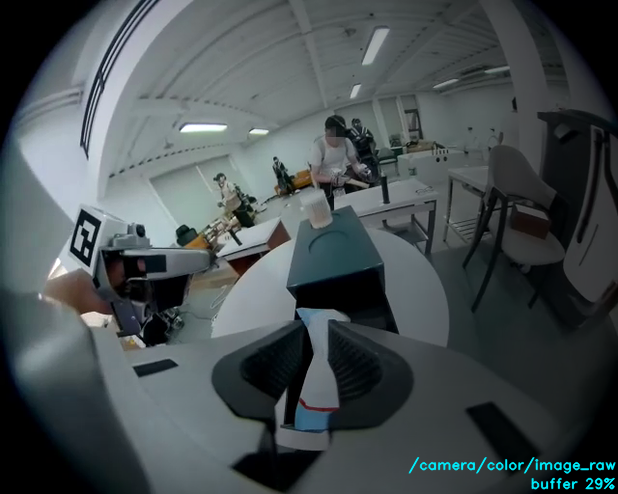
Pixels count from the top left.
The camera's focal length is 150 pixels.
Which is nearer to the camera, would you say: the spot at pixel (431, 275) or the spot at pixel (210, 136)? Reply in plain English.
The spot at pixel (431, 275) is the nearer one.
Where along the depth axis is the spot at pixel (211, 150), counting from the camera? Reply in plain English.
Its depth is about 3.785 m.
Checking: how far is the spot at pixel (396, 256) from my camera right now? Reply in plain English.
I'd say 0.284 m.
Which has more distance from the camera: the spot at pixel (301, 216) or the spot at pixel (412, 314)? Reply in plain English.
It's the spot at pixel (301, 216).
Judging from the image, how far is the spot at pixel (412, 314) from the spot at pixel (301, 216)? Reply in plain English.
3.338 m or so.
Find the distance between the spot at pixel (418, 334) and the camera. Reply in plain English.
Roughly 0.160 m from the viewpoint.
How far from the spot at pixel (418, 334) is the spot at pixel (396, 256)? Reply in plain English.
Around 0.163 m.
